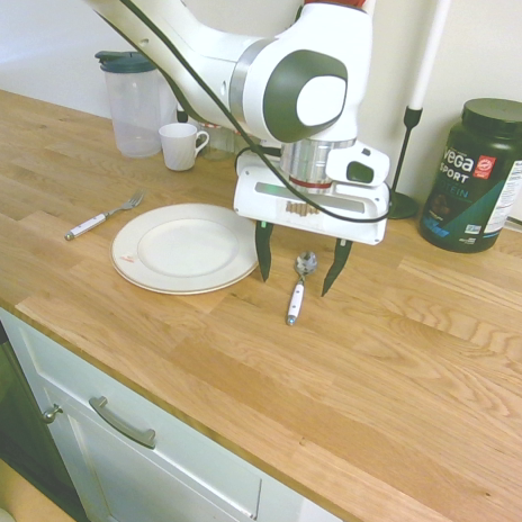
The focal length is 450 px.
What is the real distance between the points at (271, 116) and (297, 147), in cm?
10.4
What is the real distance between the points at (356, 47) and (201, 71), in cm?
15.6
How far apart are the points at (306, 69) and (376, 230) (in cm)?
22.1
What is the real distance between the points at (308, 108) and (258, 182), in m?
0.168
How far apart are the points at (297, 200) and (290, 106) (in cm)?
17.3
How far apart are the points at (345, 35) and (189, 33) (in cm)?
15.3
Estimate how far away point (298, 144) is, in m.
0.503
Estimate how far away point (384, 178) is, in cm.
49.4
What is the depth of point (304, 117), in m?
0.418
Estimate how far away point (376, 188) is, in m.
0.509
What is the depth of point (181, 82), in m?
0.469
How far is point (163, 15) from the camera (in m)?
0.409
